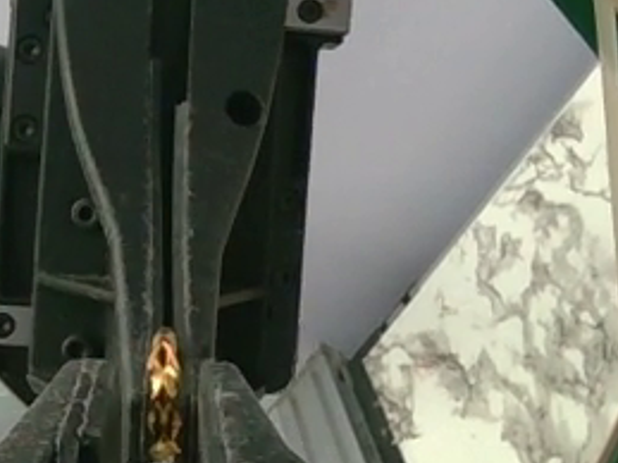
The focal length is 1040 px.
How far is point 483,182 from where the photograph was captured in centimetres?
81.7

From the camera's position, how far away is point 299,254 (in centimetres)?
24.7

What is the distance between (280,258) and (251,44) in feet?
0.17

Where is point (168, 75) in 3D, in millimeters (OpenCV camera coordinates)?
(-30, -33, 217)

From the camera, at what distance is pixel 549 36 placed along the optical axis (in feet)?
2.54

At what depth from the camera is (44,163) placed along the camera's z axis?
22.5cm

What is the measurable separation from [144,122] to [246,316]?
2.17 inches

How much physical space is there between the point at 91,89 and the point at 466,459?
486mm

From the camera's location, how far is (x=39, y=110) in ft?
0.76

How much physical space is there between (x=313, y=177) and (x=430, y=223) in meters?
0.10

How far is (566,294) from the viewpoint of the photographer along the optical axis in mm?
642

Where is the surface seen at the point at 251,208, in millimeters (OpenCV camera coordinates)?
(-14, -5, 236)

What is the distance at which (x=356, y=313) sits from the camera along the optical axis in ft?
2.78

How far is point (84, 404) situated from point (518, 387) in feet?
1.78

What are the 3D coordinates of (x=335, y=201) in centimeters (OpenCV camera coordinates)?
(1.8, -2.3, 80.1)

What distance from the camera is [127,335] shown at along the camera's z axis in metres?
0.17

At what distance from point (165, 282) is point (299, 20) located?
92 mm

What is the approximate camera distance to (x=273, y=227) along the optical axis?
0.24 m
